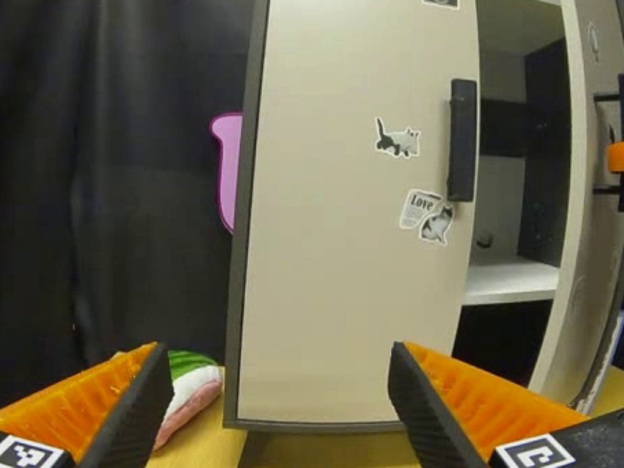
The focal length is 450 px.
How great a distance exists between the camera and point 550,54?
63.6 cm

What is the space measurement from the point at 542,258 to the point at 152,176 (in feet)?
2.52

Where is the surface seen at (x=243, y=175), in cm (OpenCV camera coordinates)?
(-7.0, -6.7, 43.9)

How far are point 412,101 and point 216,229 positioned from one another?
0.55m

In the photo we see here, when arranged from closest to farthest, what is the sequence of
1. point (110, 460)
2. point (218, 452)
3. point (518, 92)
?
1. point (110, 460)
2. point (218, 452)
3. point (518, 92)

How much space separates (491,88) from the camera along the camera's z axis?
0.74 meters

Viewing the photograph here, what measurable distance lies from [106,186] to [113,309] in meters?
0.31

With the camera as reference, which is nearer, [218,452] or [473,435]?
[473,435]

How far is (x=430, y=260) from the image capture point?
18.87 inches

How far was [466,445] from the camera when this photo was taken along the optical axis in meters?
0.09

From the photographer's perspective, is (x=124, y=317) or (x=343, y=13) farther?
(x=124, y=317)

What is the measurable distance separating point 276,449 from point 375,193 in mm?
482

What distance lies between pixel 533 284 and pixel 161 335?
74.4 centimetres

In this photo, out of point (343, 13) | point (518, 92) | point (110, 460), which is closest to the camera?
point (110, 460)

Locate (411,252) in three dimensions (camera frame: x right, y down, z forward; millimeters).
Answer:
(108, 25, 475)

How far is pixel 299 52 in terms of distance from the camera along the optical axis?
0.42 m

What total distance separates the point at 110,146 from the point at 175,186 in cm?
16.8

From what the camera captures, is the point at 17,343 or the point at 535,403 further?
the point at 17,343

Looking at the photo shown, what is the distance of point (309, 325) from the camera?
1.584ft

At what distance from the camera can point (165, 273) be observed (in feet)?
2.91

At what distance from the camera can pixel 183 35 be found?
785 mm

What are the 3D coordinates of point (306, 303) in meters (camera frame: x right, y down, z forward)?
(-0.005, 0.087, 0.476)

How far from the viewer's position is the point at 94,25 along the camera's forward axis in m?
0.77
